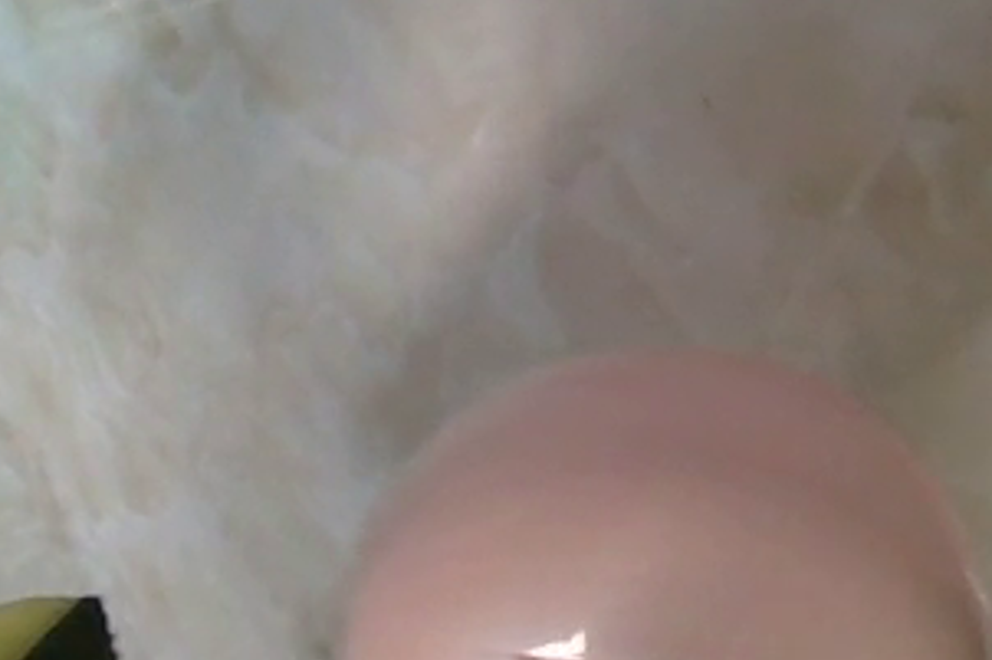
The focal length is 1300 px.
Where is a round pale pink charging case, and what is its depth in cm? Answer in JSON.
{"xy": [658, 546], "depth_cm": 8.9}
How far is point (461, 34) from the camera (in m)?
0.161
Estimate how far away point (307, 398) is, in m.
0.234
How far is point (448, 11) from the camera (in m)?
0.161
